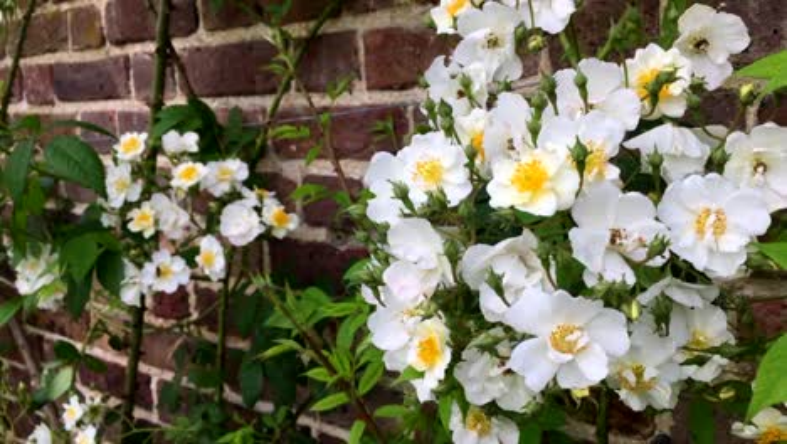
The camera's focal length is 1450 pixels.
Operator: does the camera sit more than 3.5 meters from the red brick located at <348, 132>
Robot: no
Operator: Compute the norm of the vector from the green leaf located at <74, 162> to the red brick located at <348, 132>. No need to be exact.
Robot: 0.3 meters
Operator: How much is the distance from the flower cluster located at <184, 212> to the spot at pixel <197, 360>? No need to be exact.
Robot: 0.2 meters
